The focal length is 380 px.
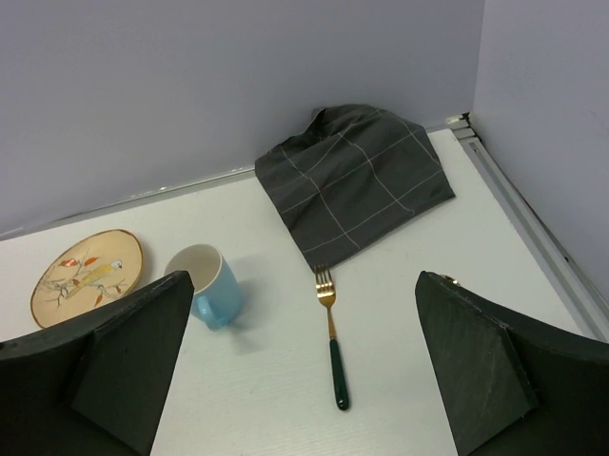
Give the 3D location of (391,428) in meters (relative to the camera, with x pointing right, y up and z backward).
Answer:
(0.095, -0.213, -0.391)

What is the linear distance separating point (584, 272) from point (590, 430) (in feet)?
1.709

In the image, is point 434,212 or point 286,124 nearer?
point 434,212

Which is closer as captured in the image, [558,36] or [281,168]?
[558,36]

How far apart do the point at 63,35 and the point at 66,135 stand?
18.6 centimetres

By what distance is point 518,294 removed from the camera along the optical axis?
0.451 meters

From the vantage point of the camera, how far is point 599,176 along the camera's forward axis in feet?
1.369

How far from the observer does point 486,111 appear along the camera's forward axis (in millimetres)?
652

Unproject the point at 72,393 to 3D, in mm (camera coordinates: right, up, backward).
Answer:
(-46, -34, -75)

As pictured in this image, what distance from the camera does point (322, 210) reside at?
0.609 meters

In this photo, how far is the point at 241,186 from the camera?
2.337 ft

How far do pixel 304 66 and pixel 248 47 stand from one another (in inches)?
3.72

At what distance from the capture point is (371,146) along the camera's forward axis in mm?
623

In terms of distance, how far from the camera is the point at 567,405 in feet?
0.203

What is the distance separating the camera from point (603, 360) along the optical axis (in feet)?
0.186

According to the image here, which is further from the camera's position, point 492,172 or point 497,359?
point 492,172

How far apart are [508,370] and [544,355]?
0.014 meters
